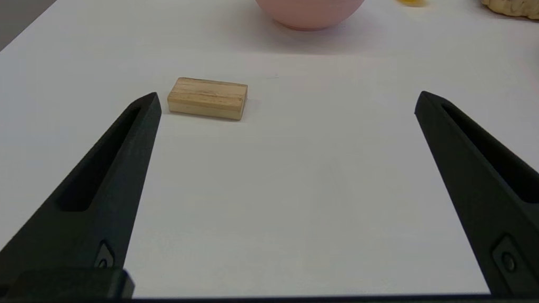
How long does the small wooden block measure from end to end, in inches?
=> Approximately 2.4 in.
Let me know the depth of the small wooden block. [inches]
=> Approximately 10.8 in.
